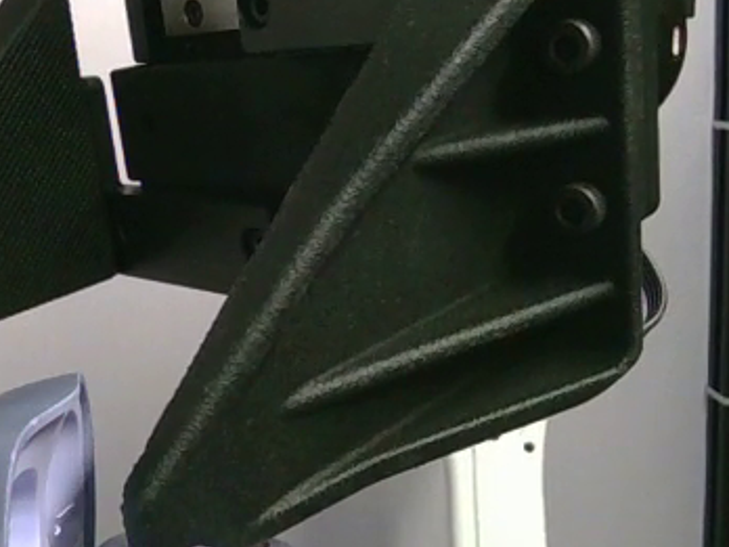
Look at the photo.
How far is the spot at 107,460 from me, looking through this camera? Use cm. About 73.4cm
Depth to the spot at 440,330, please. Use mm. About 124mm
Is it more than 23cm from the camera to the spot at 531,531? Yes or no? Yes
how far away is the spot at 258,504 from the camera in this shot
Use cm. About 10.7cm
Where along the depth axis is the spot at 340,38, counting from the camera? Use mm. About 155mm
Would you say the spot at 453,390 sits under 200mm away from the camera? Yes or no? Yes
